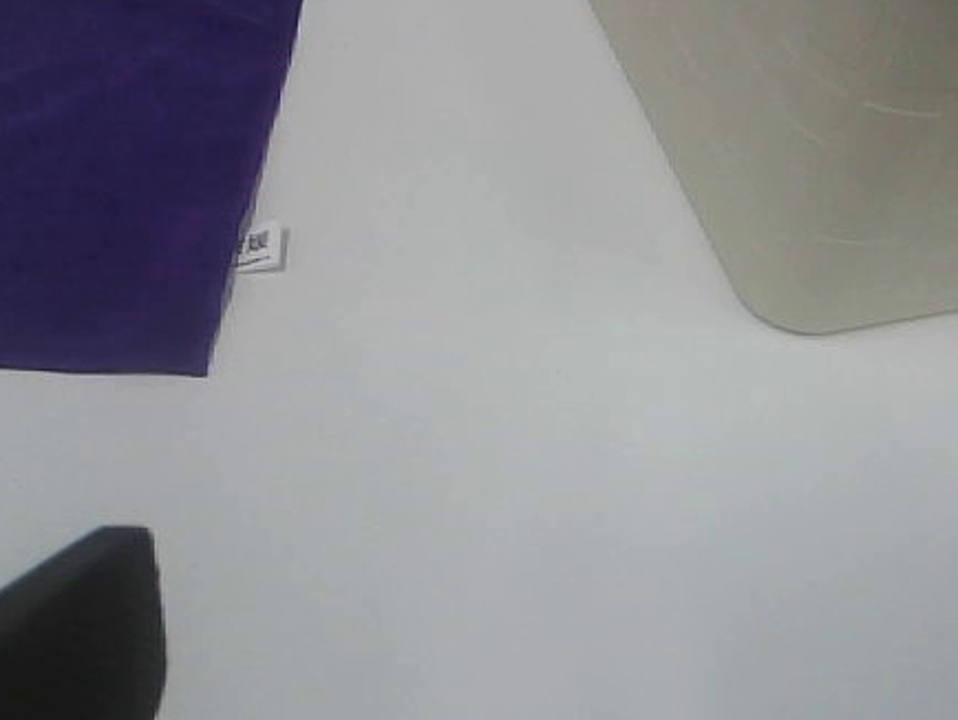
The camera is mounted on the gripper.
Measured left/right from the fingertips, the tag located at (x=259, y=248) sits twelve centimetres left.
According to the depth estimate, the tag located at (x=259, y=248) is forty-six centimetres from the camera.
